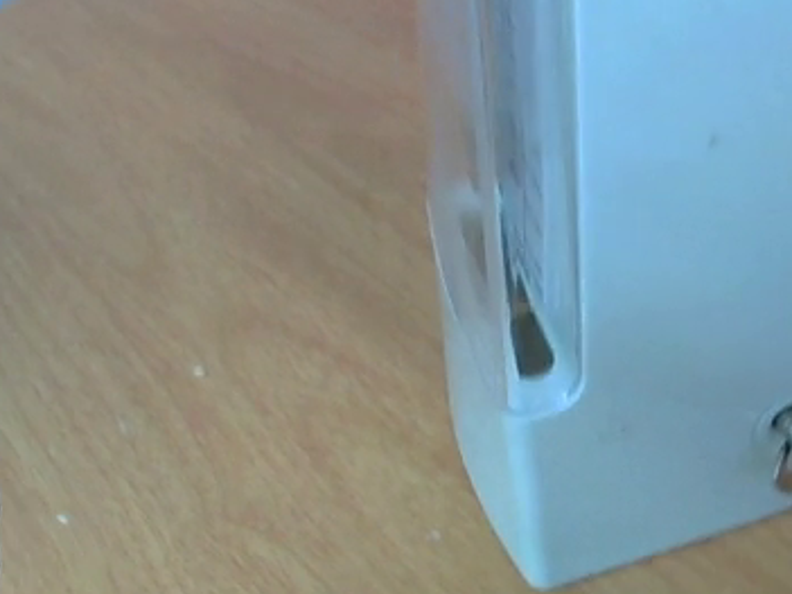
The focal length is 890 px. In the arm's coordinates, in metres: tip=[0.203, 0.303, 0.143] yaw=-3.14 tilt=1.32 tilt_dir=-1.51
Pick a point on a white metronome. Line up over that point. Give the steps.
White metronome: at (673, 290)
Going straight down, the gripper lands: below the image
Error right in the image ≈ 0.042 m
Error up in the image ≈ 0.069 m
Image right, in the arm's axes = (cos(yaw), sin(yaw)) = (cos(-3.14), sin(-3.14)) = (-1.000, -0.002)
Image up, in the arm's axes = (-sin(yaw), cos(yaw)) = (0.002, -1.000)
Move = error right × image right + error up × image up = 0.042 × (-1.000, -0.002) + 0.069 × (0.002, -1.000) = (-0.042, -0.069) m
New position = tip + move = (0.203, 0.303) + (-0.042, -0.069) = (0.161, 0.234) m
Length of the move = √((-0.042)² + (-0.069)²) = 0.081 m
Lined up to begin with (within 0.02 m)? 0.081 ≥ 0.02, so no
